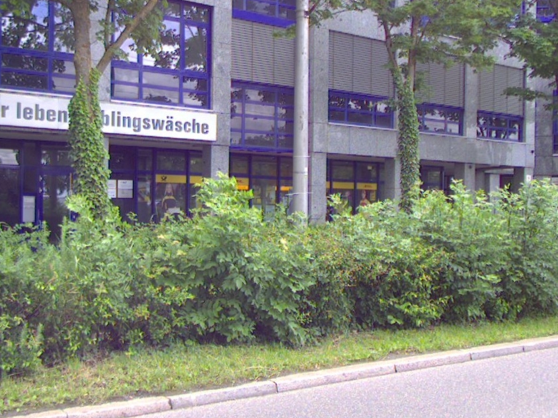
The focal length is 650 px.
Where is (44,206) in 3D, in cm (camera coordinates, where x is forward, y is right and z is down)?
(2128, -797, -8)

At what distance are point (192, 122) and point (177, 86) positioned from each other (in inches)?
40.7

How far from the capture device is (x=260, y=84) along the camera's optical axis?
19842 millimetres

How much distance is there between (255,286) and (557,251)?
5309 mm

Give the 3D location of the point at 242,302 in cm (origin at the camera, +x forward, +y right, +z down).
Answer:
(652, -37, 90)

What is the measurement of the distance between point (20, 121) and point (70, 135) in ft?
12.8

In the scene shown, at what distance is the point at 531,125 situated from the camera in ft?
112

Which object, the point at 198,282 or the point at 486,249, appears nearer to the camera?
the point at 198,282

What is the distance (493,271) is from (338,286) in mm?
2126

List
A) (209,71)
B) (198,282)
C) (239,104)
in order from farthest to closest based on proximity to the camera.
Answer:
(239,104)
(209,71)
(198,282)

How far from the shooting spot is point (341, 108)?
21.5 meters

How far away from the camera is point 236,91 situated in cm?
1928

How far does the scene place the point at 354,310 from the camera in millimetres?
8134

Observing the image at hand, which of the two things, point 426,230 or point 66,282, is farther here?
point 426,230

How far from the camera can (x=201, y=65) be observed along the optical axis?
17.9 metres

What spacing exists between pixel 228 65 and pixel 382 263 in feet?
40.4

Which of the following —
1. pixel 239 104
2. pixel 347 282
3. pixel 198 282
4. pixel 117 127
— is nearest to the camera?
pixel 198 282

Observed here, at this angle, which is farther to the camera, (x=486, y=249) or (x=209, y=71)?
(x=209, y=71)

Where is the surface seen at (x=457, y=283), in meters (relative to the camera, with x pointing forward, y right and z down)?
(8.43, 2.11, 0.87)

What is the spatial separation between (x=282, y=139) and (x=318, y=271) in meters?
13.7

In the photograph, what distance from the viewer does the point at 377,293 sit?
8.00 meters

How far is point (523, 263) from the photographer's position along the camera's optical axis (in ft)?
30.2

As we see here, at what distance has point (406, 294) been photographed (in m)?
8.16
